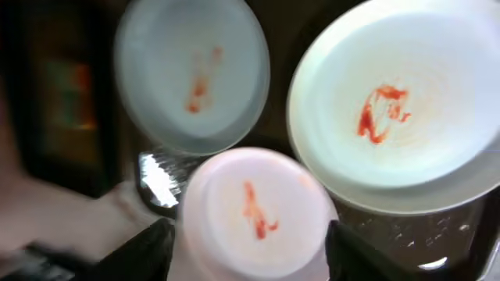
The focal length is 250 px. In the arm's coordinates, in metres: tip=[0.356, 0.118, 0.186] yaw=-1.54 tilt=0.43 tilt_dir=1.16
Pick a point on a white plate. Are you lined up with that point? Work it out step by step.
White plate: at (191, 58)
Where the gripper would land: (316, 134)
Error right in the picture ≈ -0.144 m
Error up in the picture ≈ 0.074 m
Picture right, in the arm's axes = (cos(yaw), sin(yaw)) = (cos(-1.54), sin(-1.54)) = (0.031, -1.000)
Picture up, in the arm's axes = (-sin(yaw), cos(yaw)) = (1.000, 0.031)
Move = error right × picture right + error up × picture up = -0.144 × (0.031, -1.000) + 0.074 × (1.000, 0.031) = (0.070, 0.146) m
Target = tip + move = (0.356, 0.118) + (0.070, 0.146) = (0.426, 0.264) m
Length of the move = √(0.070² + 0.146²) = 0.162 m
Lined up (within 0.02 m)? 0.162 ≥ 0.02, so no
